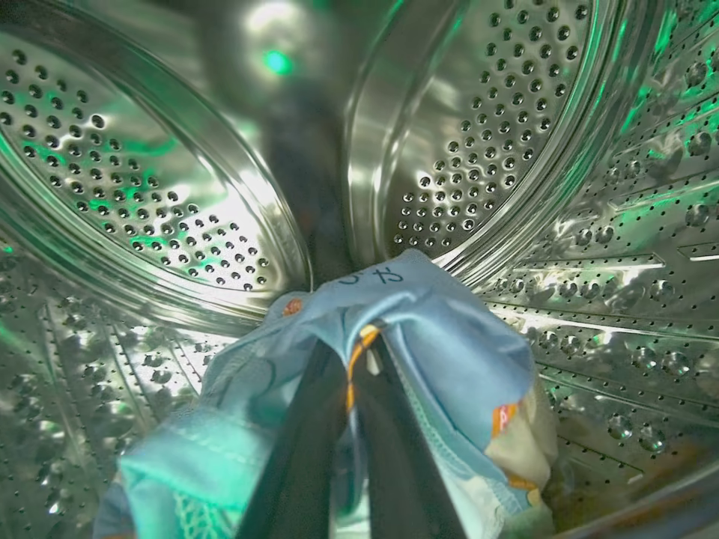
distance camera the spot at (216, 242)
0.356 m.
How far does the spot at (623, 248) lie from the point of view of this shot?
0.252 m.
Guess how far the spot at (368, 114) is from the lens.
0.272 m.
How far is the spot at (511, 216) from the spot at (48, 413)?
0.394 m.
